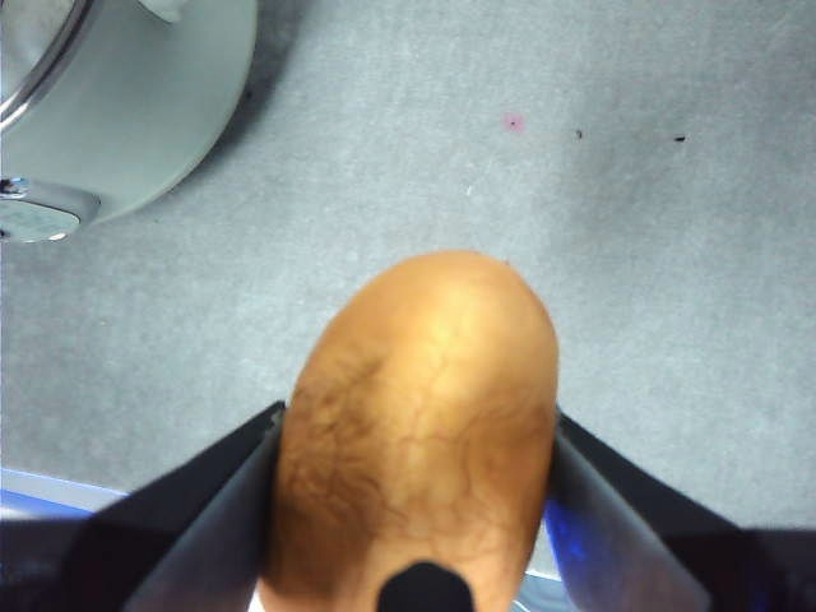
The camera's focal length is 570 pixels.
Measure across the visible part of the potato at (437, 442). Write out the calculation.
Physical size ≈ 5.0 cm
Edge pixels: (283, 418), (550, 460)
Apparent size = √((550 - 283)² + (460 - 418)²) = 270 px
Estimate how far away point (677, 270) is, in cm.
31.6
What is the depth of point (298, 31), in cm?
34.5
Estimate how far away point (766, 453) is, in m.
0.312
